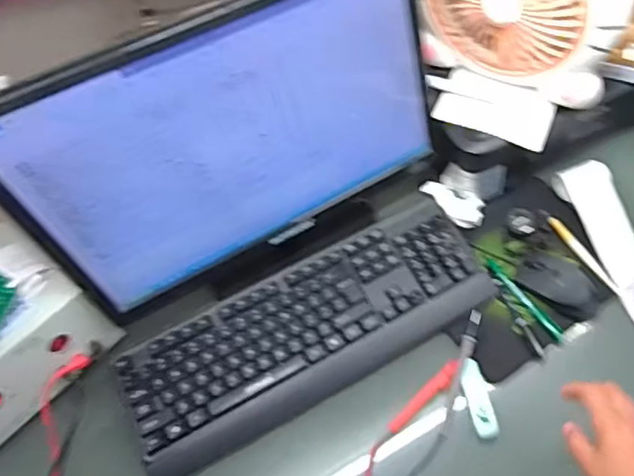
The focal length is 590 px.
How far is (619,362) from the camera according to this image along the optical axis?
65.6cm

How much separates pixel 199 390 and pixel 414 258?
29.0cm

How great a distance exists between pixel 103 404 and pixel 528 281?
0.511 m

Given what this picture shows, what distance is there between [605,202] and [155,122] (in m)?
0.557

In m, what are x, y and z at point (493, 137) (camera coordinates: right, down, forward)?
(0.223, -0.127, 0.720)

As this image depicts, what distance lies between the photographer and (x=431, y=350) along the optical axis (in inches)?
28.11

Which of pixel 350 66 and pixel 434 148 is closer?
pixel 350 66

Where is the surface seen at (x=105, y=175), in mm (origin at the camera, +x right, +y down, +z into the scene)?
(-196, -61, 616)

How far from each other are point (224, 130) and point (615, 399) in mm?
472

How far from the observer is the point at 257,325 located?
72.9 centimetres

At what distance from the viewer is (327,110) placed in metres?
0.670

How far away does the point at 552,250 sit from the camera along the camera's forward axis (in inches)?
28.58

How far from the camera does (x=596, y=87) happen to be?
0.673 metres

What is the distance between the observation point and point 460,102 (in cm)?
74.9

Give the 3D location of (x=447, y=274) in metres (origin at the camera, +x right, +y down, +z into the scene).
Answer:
(0.165, 0.045, 0.727)

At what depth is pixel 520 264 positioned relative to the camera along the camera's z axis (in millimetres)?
736

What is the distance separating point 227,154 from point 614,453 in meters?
0.480

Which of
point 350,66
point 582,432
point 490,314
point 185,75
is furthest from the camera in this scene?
point 490,314

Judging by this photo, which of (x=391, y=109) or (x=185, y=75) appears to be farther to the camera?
(x=391, y=109)

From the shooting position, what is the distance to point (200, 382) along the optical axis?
708mm

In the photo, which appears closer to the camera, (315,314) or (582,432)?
(582,432)

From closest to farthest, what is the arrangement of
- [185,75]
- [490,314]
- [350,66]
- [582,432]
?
[582,432]
[185,75]
[350,66]
[490,314]

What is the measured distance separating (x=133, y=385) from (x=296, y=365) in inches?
7.08
